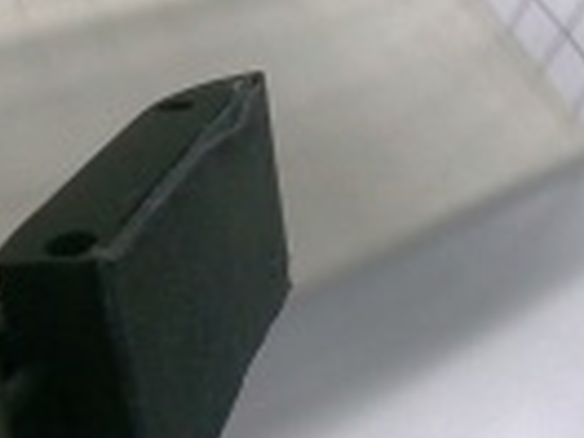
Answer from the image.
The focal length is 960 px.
Compute the depth of the point at <165, 400> in camera coordinates. around 3.4 in
Compute the depth of the point at <431, 325> in camera coordinates. around 14.1 in
Compute the depth of the point at <329, 86> in camera coordinates. around 15.4 in
